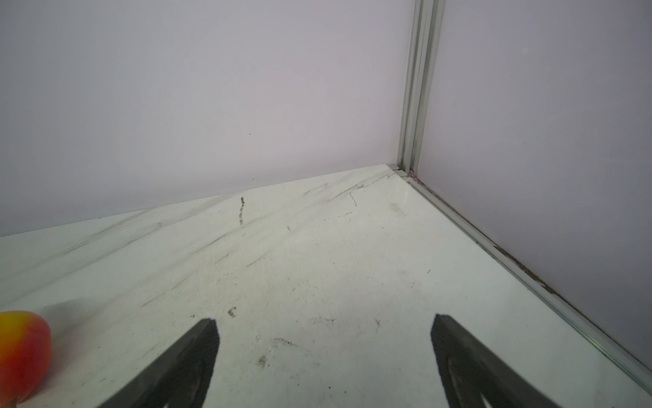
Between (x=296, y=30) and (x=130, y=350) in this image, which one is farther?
(x=296, y=30)

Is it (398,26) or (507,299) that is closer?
(507,299)

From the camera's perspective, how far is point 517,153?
0.932ft

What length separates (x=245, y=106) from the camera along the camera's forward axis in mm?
374

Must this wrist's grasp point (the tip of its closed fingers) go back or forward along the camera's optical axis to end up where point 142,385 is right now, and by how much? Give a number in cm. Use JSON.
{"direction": "back", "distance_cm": 3.2}

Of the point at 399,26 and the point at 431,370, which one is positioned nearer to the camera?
the point at 431,370

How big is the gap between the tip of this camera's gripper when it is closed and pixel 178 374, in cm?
4.9

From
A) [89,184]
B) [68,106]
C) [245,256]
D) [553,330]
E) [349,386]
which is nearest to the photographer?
[349,386]

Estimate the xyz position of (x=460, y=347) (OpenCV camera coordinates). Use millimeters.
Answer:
(45, 46, 74)

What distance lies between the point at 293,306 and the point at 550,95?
1.103 feet

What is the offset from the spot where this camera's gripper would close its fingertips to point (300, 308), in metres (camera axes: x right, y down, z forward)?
(-0.020, 0.049, 0.126)

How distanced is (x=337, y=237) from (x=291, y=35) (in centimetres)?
29.0

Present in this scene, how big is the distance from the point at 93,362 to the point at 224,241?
5.80 inches

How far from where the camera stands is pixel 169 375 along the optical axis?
0.068m

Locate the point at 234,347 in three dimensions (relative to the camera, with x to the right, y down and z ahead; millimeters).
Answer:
(-75, 120, 195)

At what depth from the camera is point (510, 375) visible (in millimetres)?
61

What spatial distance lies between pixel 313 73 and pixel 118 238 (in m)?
0.368

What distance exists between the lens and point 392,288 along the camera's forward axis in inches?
9.13

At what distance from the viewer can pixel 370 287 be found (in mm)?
233

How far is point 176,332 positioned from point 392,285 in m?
0.209

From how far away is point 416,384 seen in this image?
16.7 centimetres

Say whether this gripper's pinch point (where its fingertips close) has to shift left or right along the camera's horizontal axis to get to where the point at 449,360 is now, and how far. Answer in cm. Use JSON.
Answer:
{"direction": "right", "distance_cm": 4.7}

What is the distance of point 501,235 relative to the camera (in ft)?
1.057

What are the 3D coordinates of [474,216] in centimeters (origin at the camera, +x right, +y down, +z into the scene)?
(24.1, 2.9, 36.0)

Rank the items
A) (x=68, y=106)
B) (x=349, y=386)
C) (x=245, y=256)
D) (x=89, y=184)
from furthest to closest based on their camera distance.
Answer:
(x=89, y=184), (x=68, y=106), (x=245, y=256), (x=349, y=386)

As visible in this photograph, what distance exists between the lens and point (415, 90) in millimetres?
413

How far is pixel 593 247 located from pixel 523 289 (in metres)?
0.084
